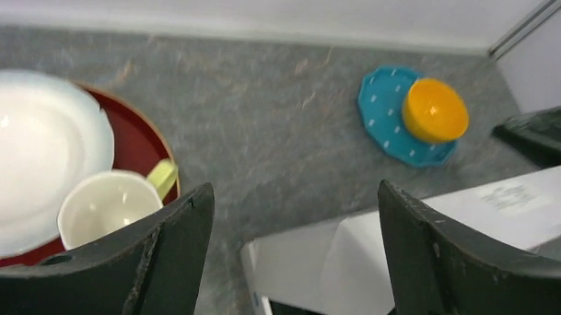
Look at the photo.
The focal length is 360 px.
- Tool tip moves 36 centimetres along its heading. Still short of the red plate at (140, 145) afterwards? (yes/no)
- no
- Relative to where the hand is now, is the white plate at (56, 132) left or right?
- left
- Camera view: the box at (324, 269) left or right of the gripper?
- right
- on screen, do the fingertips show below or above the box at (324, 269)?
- above
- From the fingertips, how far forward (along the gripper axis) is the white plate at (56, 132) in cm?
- approx. 19.3 centimetres
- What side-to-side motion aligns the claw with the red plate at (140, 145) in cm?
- 20.0 centimetres left
